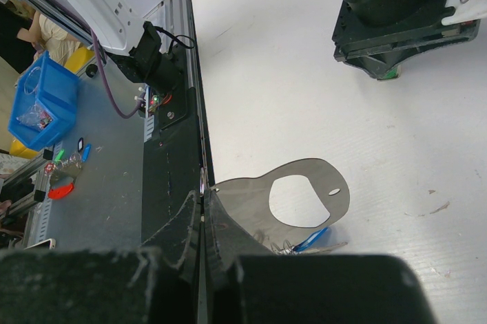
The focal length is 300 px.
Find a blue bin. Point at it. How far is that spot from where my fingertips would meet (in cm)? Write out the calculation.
Where the fingertips would meet: at (203, 197), depth ≈ 14.9 cm
Blue bin: at (47, 82), depth ≈ 78.4 cm
Forward = object depth - fingertip depth = 78.4 - 14.9 = 63.5 cm
Right of the fingertips ≈ -41.7 cm
Down from the fingertips ≈ -22.7 cm
Distance = √(forward² + right² + down²) = √(63.5² + (-41.7)² + (-22.7)²) = 79.3 cm
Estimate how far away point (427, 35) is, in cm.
21.6
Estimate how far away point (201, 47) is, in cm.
57.9
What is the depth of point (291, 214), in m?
0.343
